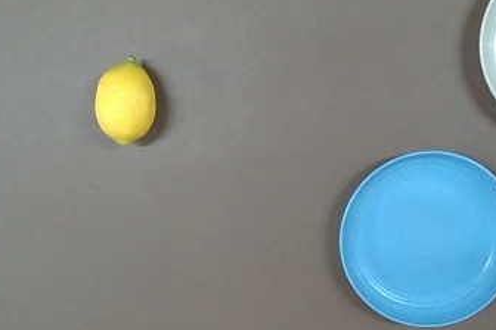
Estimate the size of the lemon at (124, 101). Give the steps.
Actual size ≈ 7.3 cm
Edges: (107, 71), (143, 134)
Apparent size = sqrt((143 - 107)^2 + (134 - 71)^2) = 73 px
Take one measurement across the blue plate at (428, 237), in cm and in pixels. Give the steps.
Actual size ≈ 19.6 cm
Edges: (429, 152), (429, 326)
Apparent size = 326 - 152 = 174 px
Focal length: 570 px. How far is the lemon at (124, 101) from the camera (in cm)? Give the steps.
Distance = focal length * actual size / apparent size = 570 * 7.3 / 73 = 57.0 cm
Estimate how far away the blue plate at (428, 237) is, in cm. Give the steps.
Distance = focal length * actual size / apparent size = 570 * 19.6 / 174 = 64.2 cm
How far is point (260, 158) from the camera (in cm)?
64.7
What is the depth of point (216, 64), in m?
0.634
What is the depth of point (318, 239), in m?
0.657
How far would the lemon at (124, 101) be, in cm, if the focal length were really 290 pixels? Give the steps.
Distance = focal length * actual size / apparent size = 290 * 7.3 / 73 = 29.0 cm
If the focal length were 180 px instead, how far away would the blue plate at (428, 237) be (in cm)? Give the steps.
Distance = focal length * actual size / apparent size = 180 * 19.6 / 174 = 20.3 cm
